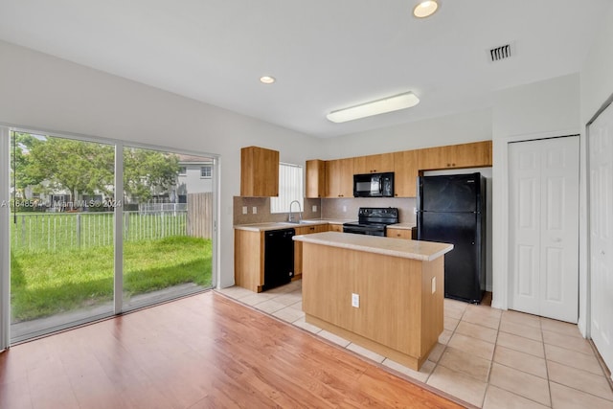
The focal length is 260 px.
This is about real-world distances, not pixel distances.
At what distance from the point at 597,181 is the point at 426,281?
180 centimetres

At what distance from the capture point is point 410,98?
338 cm

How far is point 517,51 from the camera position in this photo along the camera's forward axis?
2.43 metres

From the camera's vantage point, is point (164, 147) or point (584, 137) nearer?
point (584, 137)

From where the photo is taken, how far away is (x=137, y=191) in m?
3.25

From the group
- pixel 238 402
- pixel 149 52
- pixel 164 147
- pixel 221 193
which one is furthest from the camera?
pixel 221 193

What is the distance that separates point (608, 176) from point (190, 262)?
179 inches

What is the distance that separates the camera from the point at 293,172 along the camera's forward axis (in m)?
5.38

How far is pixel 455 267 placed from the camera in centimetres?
351

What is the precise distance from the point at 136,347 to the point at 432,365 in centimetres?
257

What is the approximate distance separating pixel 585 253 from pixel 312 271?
107 inches

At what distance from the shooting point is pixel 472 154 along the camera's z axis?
3758mm

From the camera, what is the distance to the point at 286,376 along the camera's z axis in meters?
2.00

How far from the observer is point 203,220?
155 inches

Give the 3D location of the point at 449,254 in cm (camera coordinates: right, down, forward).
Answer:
(192, 67, 353)

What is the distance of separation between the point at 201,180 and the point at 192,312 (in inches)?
71.4

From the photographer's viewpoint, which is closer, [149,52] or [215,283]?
[149,52]

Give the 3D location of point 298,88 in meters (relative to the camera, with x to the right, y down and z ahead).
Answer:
(-0.10, -1.44, 3.26)

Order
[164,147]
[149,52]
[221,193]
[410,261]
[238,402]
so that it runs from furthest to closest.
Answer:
[221,193]
[164,147]
[149,52]
[410,261]
[238,402]

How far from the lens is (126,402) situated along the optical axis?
174 centimetres

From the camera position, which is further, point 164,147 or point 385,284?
point 164,147

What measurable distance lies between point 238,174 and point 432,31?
123 inches

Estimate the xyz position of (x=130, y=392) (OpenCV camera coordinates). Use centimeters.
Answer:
(-122, 131, 183)
